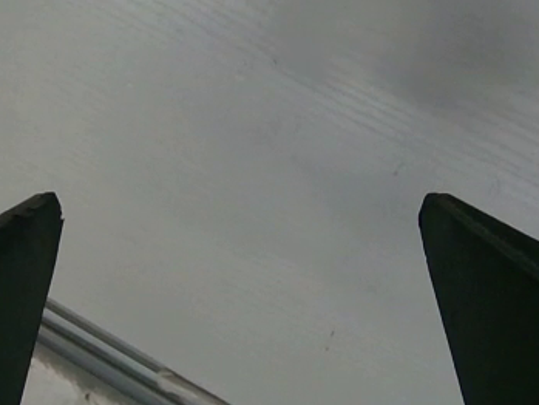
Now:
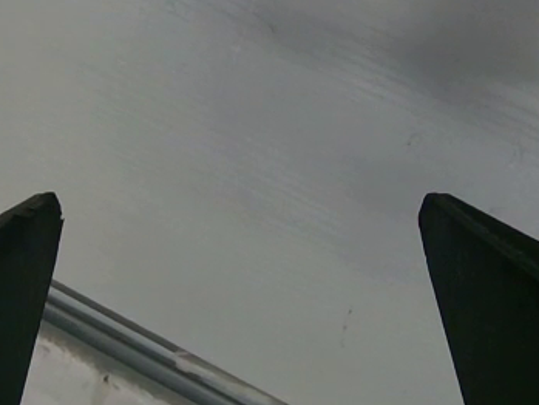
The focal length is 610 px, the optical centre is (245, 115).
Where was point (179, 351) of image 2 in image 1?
[162, 371]
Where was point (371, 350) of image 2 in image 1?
[351, 372]
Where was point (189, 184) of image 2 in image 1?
[185, 205]
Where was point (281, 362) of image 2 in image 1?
[263, 383]
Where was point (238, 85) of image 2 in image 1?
[239, 112]
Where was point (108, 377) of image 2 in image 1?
[90, 395]
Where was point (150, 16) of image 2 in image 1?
[160, 43]
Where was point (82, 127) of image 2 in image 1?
[85, 145]
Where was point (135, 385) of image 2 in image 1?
[116, 404]
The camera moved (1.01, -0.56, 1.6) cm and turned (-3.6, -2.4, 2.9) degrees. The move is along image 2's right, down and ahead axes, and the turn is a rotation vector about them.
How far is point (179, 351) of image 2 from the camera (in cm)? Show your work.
In image 1: (162, 371)
Lens distortion: small
Without the rotation = (162, 371) rotated by (3.6, 2.4, -2.9) degrees = (201, 329)
Disparity in x = 201 − 179 = 22 px
Pixels from centre = 201 − 245 = -44 px
Depth = (focal length × move right − pixels from centre × move ahead) ÷ disparity = (610 × 1.01 − (-44) × 1.6) ÷ 22 = (616.1 − (-70.4)) ÷ 22 = 686.5 ÷ 22 = 31.2 cm
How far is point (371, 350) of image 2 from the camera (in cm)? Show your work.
In image 1: (351, 372)
Lens distortion: small
Without the rotation = (351, 372) rotated by (3.6, 2.4, -2.9) degrees = (386, 324)
Disparity in y = 324 − 350 = -26 px
Pixels from centre = 324 − 115 = 209 px
Depth = (focal length × move down − pixels from centre × move ahead) ÷ disparity = (610 × (-0.56) − 209 × 1.6) ÷ (-26) = (-341.6 − 334.4) ÷ (-26) = -676 ÷ (-26) = 26.0 cm
